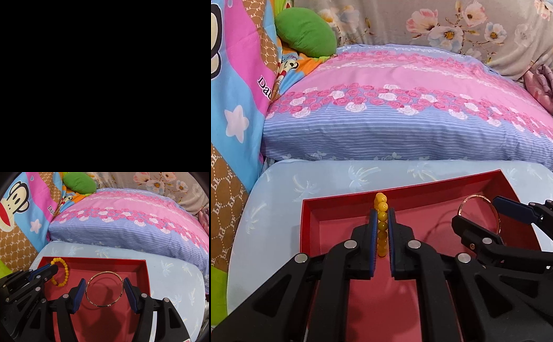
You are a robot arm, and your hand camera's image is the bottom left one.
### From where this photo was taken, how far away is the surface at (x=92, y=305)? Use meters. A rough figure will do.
Approximately 0.14 meters.

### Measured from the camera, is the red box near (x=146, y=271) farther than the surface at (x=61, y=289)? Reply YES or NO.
NO.

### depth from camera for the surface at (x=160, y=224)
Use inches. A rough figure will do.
Approximately 9 inches.

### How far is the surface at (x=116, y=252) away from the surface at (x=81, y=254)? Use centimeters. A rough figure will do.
Approximately 10 centimeters.

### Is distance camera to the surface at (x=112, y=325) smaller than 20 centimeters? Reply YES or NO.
YES.

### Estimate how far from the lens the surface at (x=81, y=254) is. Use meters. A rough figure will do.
Approximately 0.22 meters.

